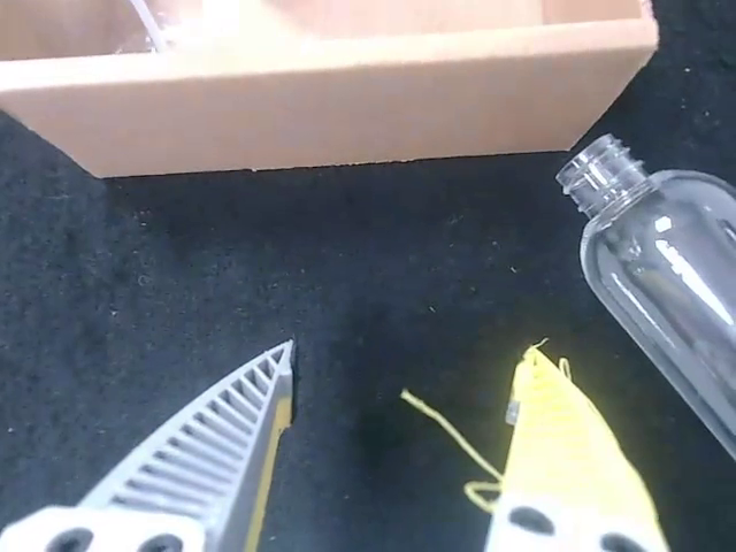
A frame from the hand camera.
Comparing the surface at (68, 273) with the surface at (464, 105), the object at greater depth is the surface at (68, 273).
From the viewpoint of this photo, the surface at (214, 465) is 9 cm away.
In the comparison between the surface at (587, 116) and the surface at (608, 112), the closer to the camera is the surface at (587, 116).
In terms of distance to the camera, between the surface at (418, 205) and the box wall at pixel (345, 104) the larger belongs to the surface at (418, 205).
